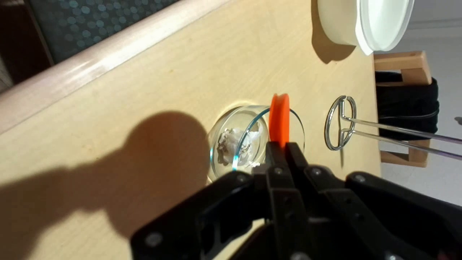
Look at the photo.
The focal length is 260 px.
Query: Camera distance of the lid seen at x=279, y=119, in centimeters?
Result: About 16.9 cm from the camera.
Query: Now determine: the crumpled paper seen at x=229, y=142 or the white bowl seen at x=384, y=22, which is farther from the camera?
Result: The white bowl.
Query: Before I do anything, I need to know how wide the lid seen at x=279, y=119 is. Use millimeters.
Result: I'd estimate 13 mm.
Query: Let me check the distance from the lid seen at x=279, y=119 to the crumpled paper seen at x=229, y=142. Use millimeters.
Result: Close to 225 mm.
